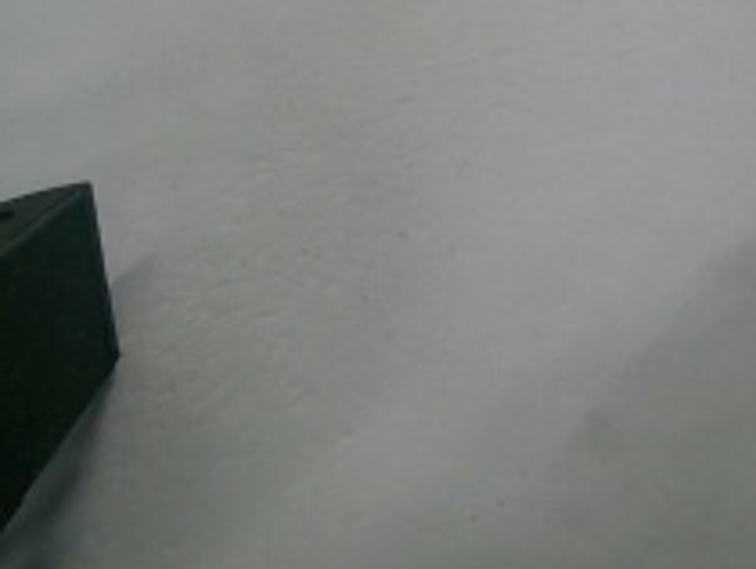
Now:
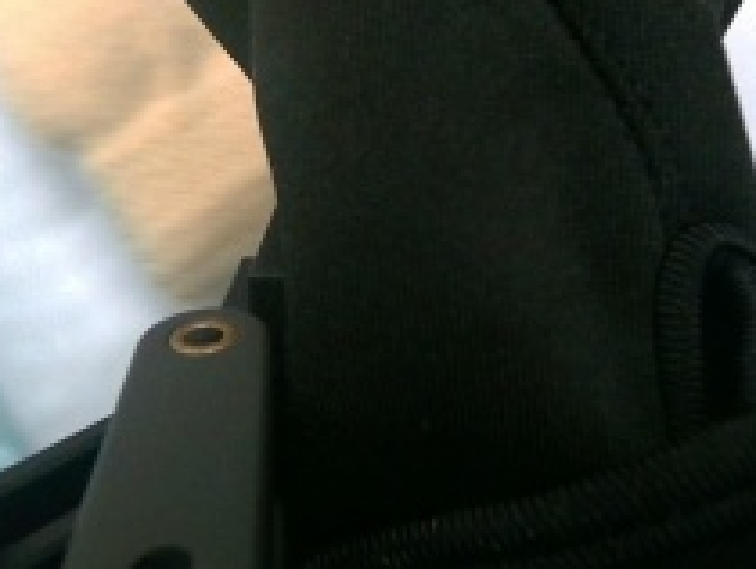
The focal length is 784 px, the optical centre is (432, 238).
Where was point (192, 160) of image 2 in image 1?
out of view
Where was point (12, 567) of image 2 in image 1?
on the gripper
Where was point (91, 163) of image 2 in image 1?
out of view
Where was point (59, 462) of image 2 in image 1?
on the gripper
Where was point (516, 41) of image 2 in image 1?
out of view
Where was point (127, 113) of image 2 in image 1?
out of view
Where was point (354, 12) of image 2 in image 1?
out of view
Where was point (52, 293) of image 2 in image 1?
out of view
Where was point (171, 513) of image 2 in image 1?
on the gripper
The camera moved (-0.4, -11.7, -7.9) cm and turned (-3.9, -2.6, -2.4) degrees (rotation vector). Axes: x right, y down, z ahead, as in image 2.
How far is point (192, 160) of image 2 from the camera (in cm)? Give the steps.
Match in image 1: out of view, so can't triangulate
Depth ≈ 20.5 cm
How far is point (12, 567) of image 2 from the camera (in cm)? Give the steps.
Match in image 1: it moves with the camera, so can't triangulate
Depth ≈ 6.2 cm
